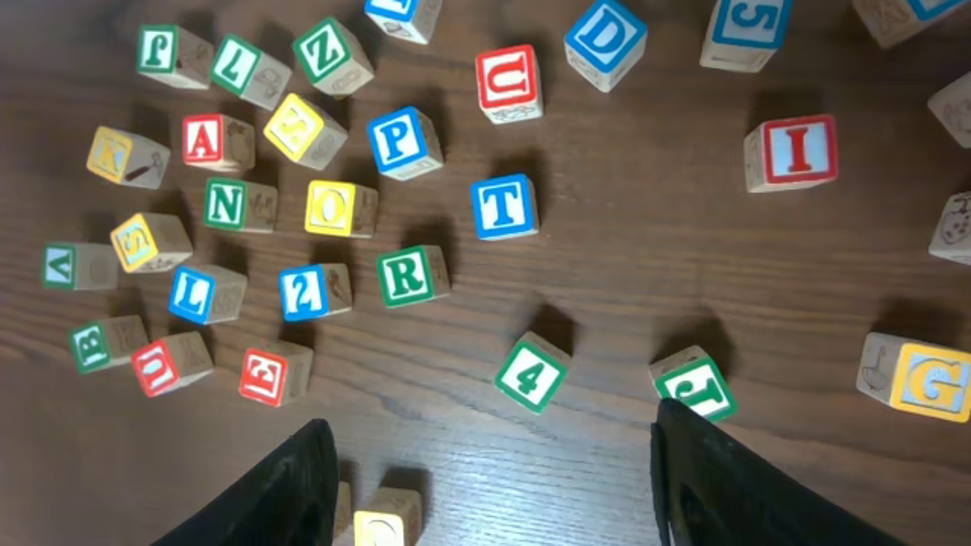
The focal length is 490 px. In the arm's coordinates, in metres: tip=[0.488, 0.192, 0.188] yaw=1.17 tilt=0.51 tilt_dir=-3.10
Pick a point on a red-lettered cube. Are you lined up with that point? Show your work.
Red-lettered cube: pixel (791, 146)
Where the gripper would land: (561, 341)
Offset right in the picture ≈ 0.108 m
Offset up in the picture ≈ 0.097 m
Picture right, in the arm's axes = (cos(yaw), sin(yaw)) = (cos(1.17), sin(1.17)) = (0.390, 0.921)
Picture up, in the arm's axes = (-sin(yaw), cos(yaw)) = (-0.921, 0.390)
Move = offset right * picture right + offset up * picture up = 0.108 * (0.390, 0.921) + 0.097 * (-0.921, 0.390) = (-0.047, 0.137) m
Goal = tip + move = (0.488, 0.192) + (-0.047, 0.137) = (0.441, 0.329) m
Length of the move = sqrt((-0.047)^2 + 0.137^2) = 0.145 m
Lined up (within 0.02 m)? 0.145 >= 0.02, so no
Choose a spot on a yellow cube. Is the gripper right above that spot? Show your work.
Yellow cube: pixel (342, 203)
Where the gripper would land: (561, 341)
Offset right in the picture ≈ -0.120 m
Offset up in the picture ≈ 0.078 m
Picture right, in the arm's axes = (cos(yaw), sin(yaw)) = (cos(1.17), sin(1.17)) = (0.390, 0.921)
Picture up, in the arm's axes = (-sin(yaw), cos(yaw)) = (-0.921, 0.390)
Move = offset right * picture right + offset up * picture up = -0.120 * (0.390, 0.921) + 0.078 * (-0.921, 0.390) = (-0.119, -0.080) m
Goal = tip + move = (0.488, 0.192) + (-0.119, -0.080) = (0.369, 0.112) m
Length of the move = sqrt((-0.119)^2 + (-0.080)^2) = 0.143 m
Lined up (within 0.02 m)? 0.143 >= 0.02, so no
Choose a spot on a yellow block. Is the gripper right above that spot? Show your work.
Yellow block: pixel (932, 378)
Where the gripper would land: (561, 341)
Offset right in the picture ≈ 0.163 m
Offset up in the picture ≈ -0.008 m
Picture right, in the arm's axes = (cos(yaw), sin(yaw)) = (cos(1.17), sin(1.17)) = (0.390, 0.921)
Picture up, in the arm's axes = (-sin(yaw), cos(yaw)) = (-0.921, 0.390)
Move = offset right * picture right + offset up * picture up = 0.163 * (0.390, 0.921) + (-0.008) * (-0.921, 0.390) = (0.071, 0.147) m
Goal = tip + move = (0.488, 0.192) + (0.071, 0.147) = (0.559, 0.339) m
Length of the move = sqrt(0.071^2 + 0.147^2) = 0.163 m
Lined up (within 0.02 m)? 0.163 >= 0.02, so no
